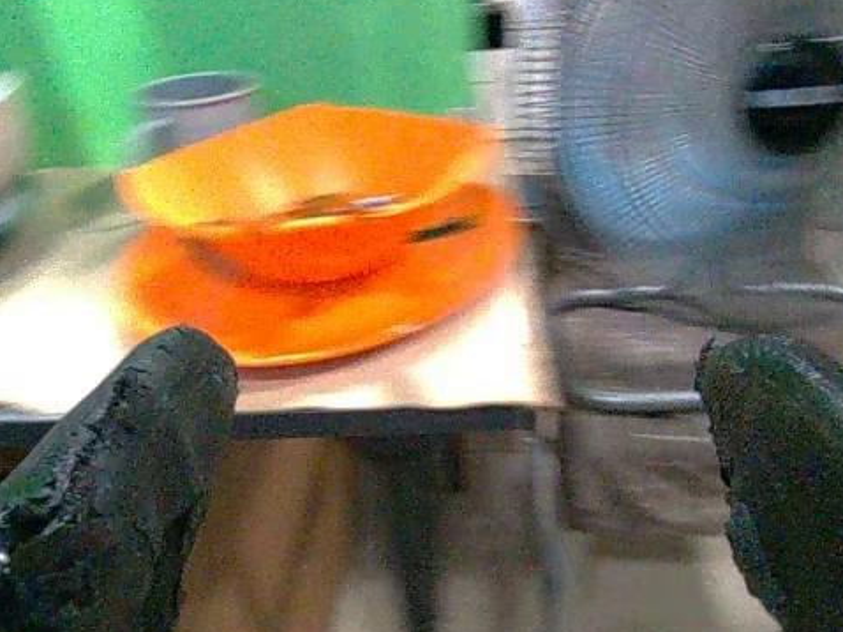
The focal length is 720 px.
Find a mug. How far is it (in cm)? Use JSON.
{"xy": [186, 108], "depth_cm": 46.7}
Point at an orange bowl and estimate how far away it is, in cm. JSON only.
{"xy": [311, 193], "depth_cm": 46.3}
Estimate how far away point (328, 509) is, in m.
0.865
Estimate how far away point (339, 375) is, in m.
0.321
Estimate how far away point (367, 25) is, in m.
0.539
